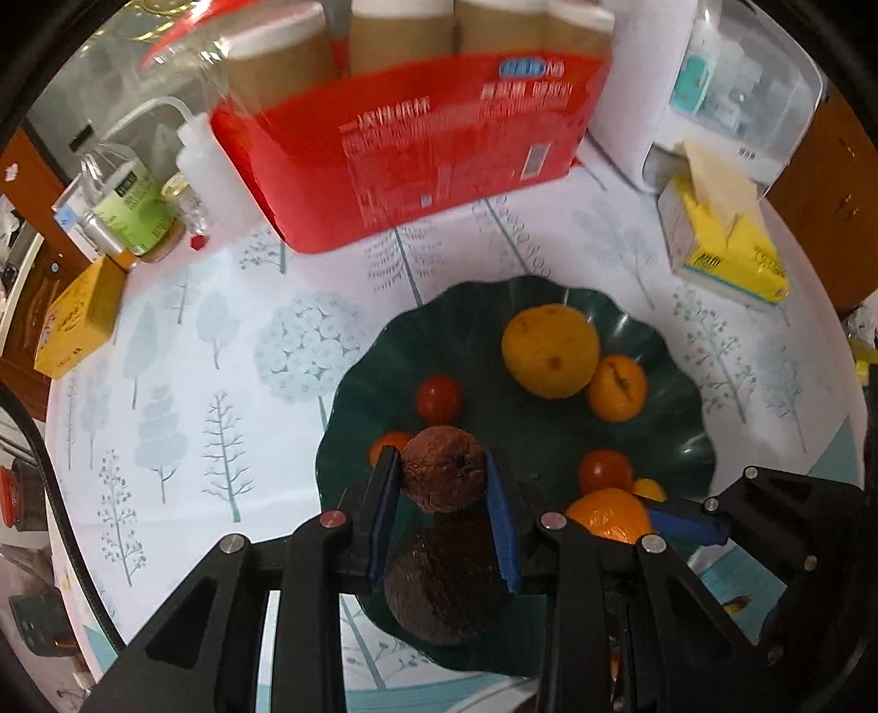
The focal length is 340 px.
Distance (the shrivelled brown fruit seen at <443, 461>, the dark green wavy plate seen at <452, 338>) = 4.4 inches.
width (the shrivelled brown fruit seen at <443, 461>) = 1.1 inches.
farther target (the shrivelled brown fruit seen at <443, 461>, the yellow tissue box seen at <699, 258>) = The yellow tissue box.
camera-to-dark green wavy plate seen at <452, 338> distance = 8.0 inches.
